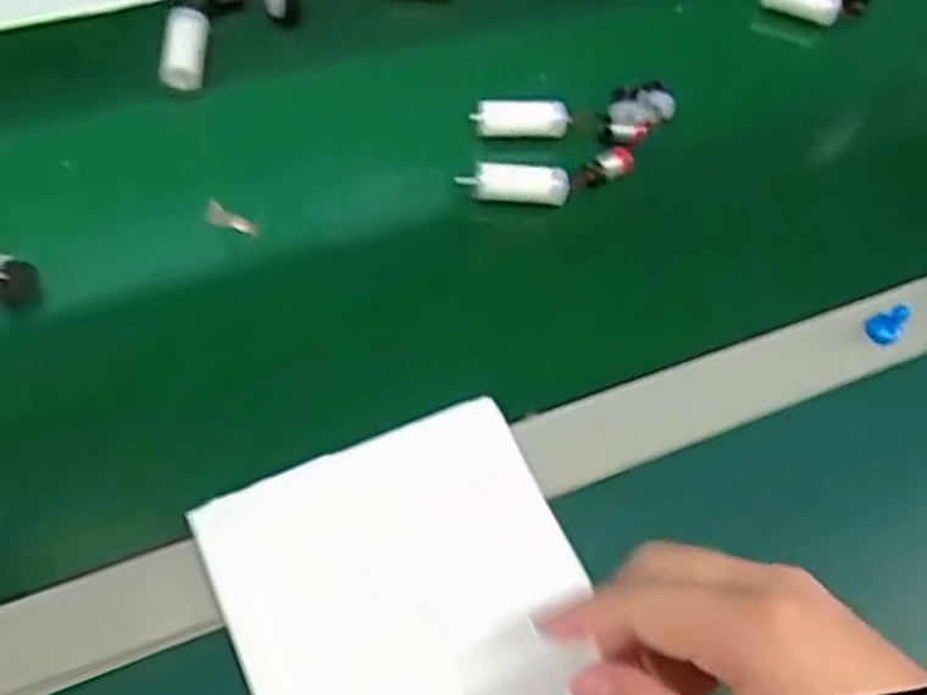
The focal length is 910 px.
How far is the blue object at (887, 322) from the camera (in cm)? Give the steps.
Edges: (864, 330), (911, 312)
Actual span ≈ 2.8 cm
Span in the image = sqrt((911 - 864)^2 + (330 - 312)^2) = 50 px
Depth = focal length * actual span / span in the image = 910 * 2.8 / 50 = 51.0 cm
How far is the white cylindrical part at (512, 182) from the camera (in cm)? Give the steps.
Edges: (453, 179), (570, 188)
Actual span ≈ 6.7 cm
Span in the image = sqrt((570 - 453)^2 + (188 - 179)^2) = 117 px
Depth = focal length * actual span / span in the image = 910 * 6.7 / 117 = 52.1 cm
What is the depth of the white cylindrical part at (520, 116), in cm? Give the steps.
Edges: (468, 118), (571, 118)
Actual span ≈ 6.1 cm
Span in the image = 571 - 468 = 103 px
Depth = focal length * actual span / span in the image = 910 * 6.1 / 103 = 53.9 cm
